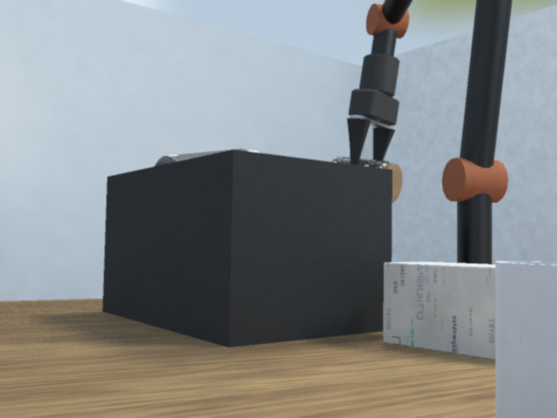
### What distance is pixel (490, 224) from the camera at? Report lengths in millimeters.
Pixel (490, 224) appears at a camera distance of 776mm.

### Length of the straight line joining pixel (461, 239) and pixel (5, 374)? Report lengths in millimeters.
Between pixel (461, 239) and pixel (5, 374), the distance is 573mm.

### Could you tell me how far apart pixel (490, 224) and pixel (391, 380) really are? Report lengths in millimeters.
The direct distance between pixel (490, 224) and pixel (391, 380) works out to 440mm.

### Okay, pixel (5, 374) versus pixel (398, 182): which one's closer to the camera?
Between pixel (5, 374) and pixel (398, 182), the one closer to the camera is pixel (5, 374).

### depth of pixel (262, 313)
Report lengths in millimeters.
From the viewpoint of this photo, pixel (262, 313) is 531mm away.

### what is distance between pixel (208, 358) and pixel (398, 182)
Report lengths in millimeters.
The 3D distance between pixel (208, 358) and pixel (398, 182) comes to 734mm.

